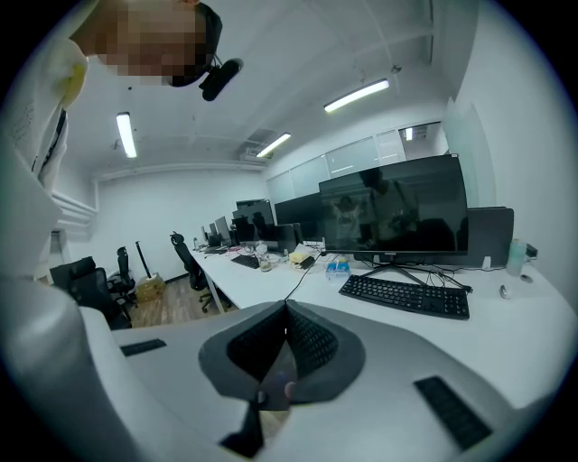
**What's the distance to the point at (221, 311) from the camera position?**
roughly 1.48 metres

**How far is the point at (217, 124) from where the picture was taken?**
roughly 2.54 metres

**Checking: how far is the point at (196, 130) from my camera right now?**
roughly 2.14 metres

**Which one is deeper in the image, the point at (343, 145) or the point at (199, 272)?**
the point at (343, 145)

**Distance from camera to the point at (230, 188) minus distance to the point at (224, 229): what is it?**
roughly 2.14 metres

